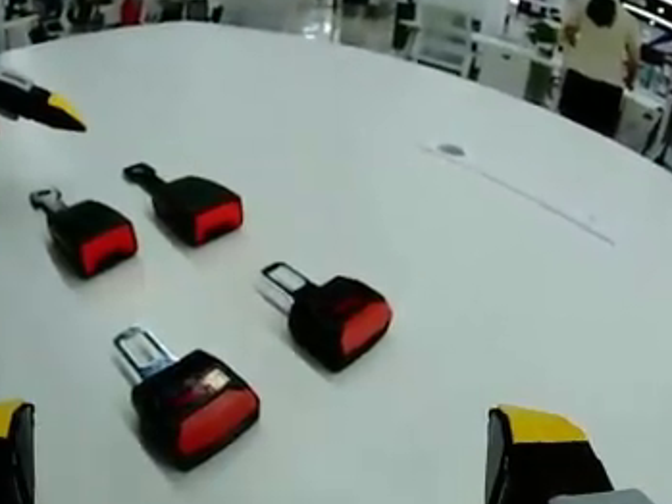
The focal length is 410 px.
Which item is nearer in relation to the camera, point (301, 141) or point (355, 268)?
point (355, 268)

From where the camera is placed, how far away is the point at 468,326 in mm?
281

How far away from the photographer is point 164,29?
127.7 centimetres

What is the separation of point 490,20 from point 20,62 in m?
5.256

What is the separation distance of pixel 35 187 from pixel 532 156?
68.5 cm

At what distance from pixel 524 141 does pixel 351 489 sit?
653 mm

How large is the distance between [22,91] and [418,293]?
363 mm

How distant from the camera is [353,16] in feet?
17.113

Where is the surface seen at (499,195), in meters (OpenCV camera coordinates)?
(0.198, -0.062, 0.457)

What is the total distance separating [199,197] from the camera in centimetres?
30.6

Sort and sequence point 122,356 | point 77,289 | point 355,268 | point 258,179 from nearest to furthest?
point 122,356 < point 77,289 < point 355,268 < point 258,179

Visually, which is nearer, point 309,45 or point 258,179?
point 258,179

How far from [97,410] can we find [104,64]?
88.8 cm

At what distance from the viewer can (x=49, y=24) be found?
141.96 inches

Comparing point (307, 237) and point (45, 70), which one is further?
point (45, 70)

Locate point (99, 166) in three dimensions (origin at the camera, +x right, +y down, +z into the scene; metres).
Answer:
(-0.255, -0.092, 0.382)

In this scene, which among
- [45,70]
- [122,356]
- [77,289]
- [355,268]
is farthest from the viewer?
[45,70]

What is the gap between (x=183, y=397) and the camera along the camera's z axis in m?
0.169

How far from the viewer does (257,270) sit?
29.3 centimetres

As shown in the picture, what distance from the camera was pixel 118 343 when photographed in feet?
0.692

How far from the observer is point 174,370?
0.182 meters

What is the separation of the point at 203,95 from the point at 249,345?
0.521 meters

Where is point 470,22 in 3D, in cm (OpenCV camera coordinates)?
(124.3, -186.6, 293.7)
